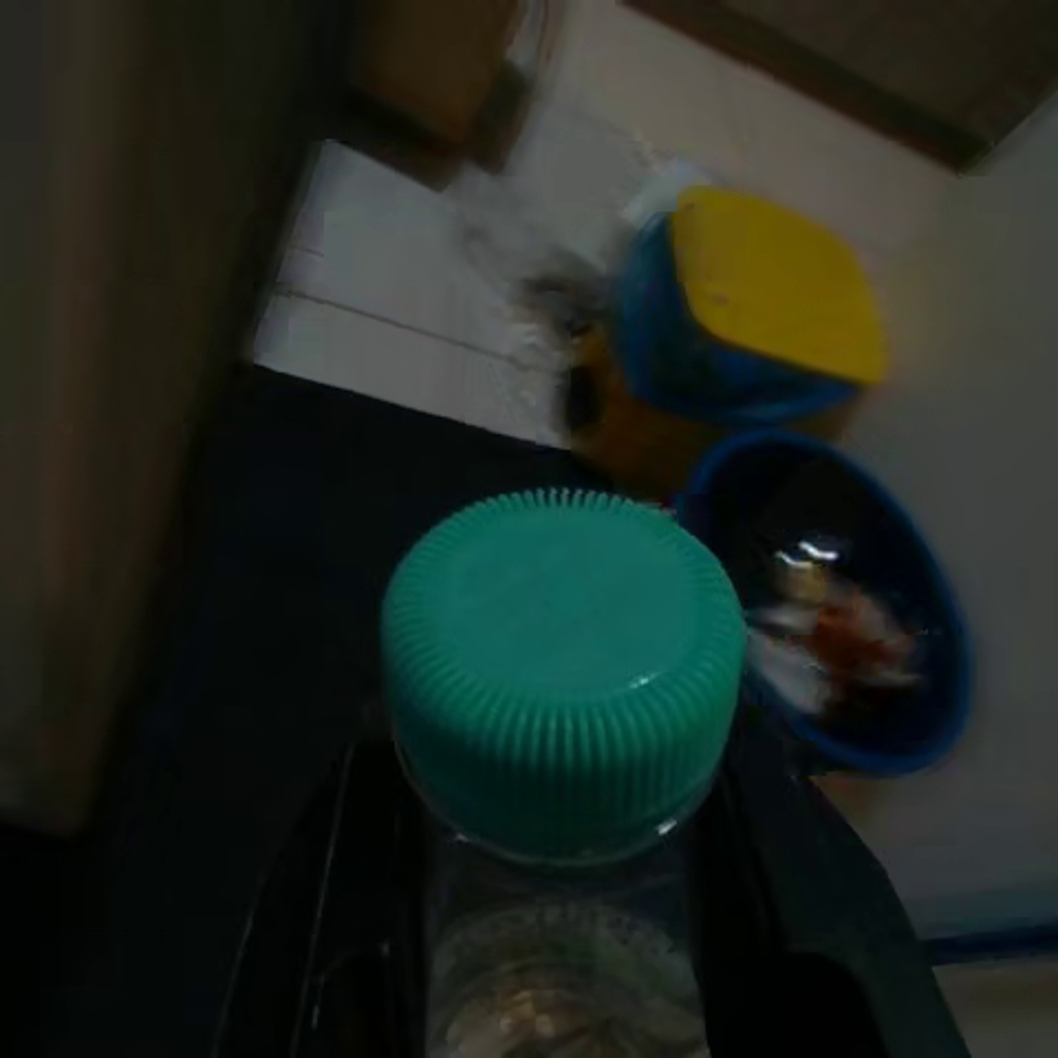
### 10 millimeters wide hole, the green ribbed cap pass or not
No

### Can you tell how far the green ribbed cap is from the camera? (Unit: mm)
68

